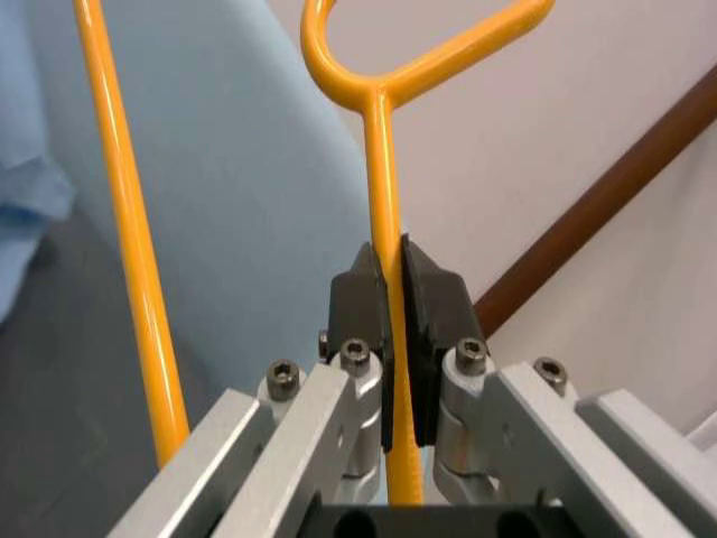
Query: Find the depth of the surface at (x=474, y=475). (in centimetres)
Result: 9.1 cm
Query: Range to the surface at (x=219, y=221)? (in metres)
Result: 0.578 m
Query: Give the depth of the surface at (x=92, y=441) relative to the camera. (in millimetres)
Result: 362 mm
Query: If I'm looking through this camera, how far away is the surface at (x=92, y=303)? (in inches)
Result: 18.1 in
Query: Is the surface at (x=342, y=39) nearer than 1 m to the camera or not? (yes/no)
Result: yes
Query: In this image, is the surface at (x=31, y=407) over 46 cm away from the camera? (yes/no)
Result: no
